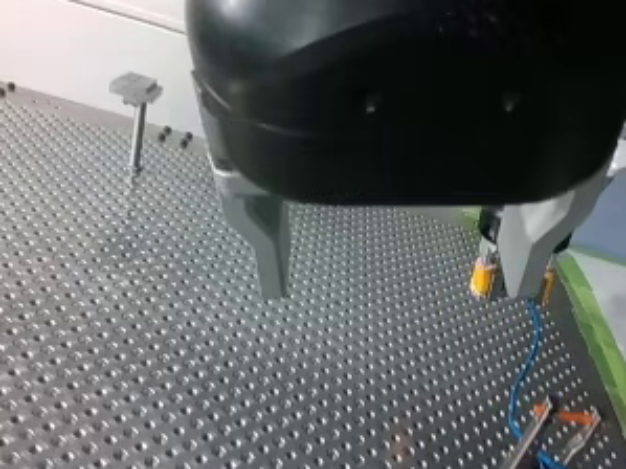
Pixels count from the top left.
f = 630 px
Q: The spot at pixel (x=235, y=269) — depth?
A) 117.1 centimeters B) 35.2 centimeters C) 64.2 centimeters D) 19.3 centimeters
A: C
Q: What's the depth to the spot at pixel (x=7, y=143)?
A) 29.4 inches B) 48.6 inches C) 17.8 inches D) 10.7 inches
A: A
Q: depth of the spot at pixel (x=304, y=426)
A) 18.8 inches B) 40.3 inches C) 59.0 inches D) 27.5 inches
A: A
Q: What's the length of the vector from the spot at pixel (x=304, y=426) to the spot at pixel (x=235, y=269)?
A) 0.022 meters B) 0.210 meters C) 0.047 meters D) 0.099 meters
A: B
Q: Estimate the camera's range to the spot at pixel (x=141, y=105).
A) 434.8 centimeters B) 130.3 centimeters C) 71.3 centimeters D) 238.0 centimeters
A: C
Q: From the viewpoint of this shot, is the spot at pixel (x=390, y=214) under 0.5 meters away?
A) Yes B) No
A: B
